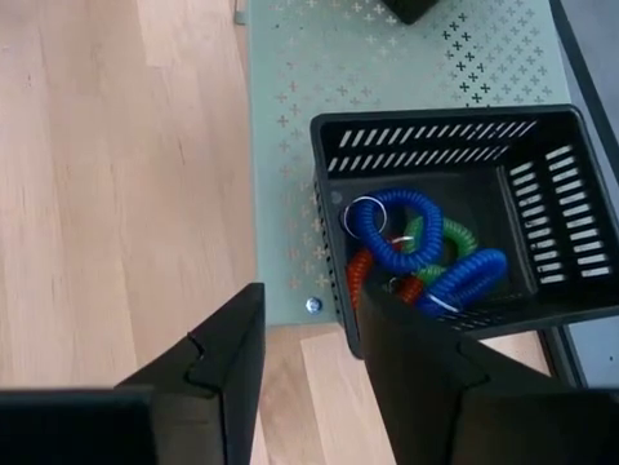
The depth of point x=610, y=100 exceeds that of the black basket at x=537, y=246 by 57 inches.
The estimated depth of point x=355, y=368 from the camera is 15 inches.
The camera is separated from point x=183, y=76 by 16 inches.
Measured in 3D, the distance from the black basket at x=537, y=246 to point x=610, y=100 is 73 inches.
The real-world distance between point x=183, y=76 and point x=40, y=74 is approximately 5 inches.
